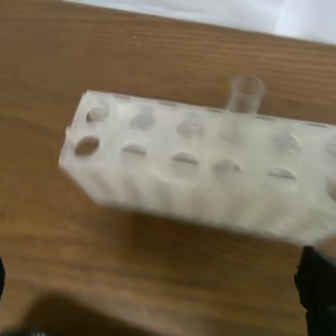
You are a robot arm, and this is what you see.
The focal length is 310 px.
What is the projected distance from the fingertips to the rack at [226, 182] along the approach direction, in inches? 3.1 in
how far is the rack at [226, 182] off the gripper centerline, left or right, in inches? right: 1.7 in
